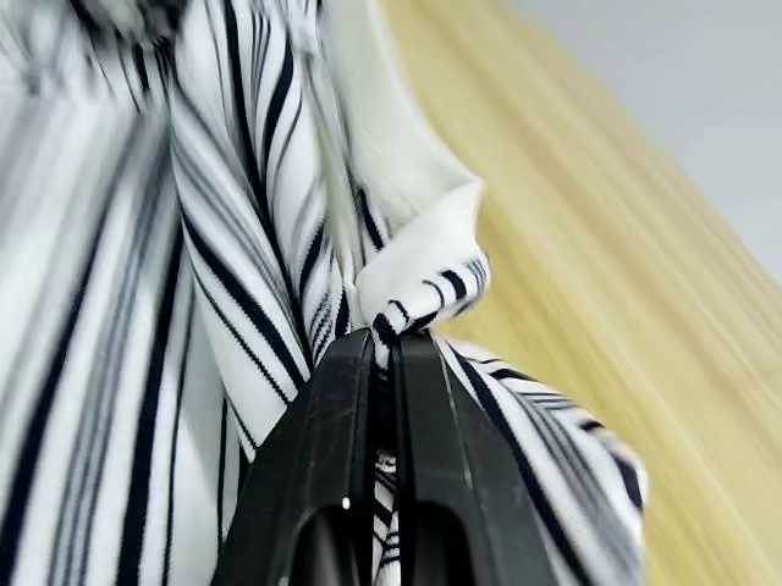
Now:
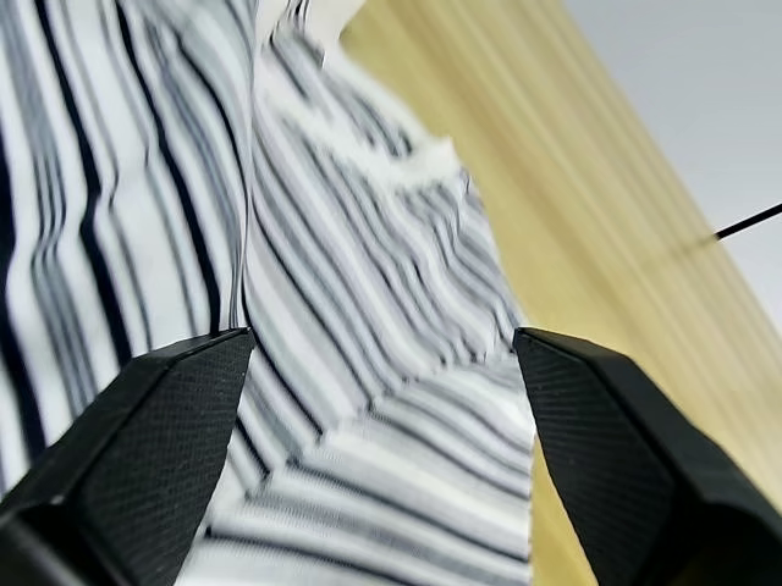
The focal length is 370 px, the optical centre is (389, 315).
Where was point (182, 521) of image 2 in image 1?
on the gripper
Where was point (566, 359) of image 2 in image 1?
on the gripper
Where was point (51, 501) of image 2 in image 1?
on the gripper
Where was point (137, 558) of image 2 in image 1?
on the gripper
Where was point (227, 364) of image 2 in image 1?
on the gripper
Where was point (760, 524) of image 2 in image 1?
on the gripper
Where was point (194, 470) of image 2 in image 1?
on the gripper
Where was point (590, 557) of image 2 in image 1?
on the gripper
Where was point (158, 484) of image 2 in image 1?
on the gripper
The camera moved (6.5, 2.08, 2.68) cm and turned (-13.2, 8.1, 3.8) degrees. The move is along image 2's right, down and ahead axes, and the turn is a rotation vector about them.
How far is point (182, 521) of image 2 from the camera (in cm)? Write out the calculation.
Match in image 1: it moves with the camera, so can't triangulate
Estimated depth ≈ 6.8 cm
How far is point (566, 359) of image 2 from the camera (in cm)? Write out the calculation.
Match in image 1: it moves with the camera, so can't triangulate
Estimated depth ≈ 7.3 cm
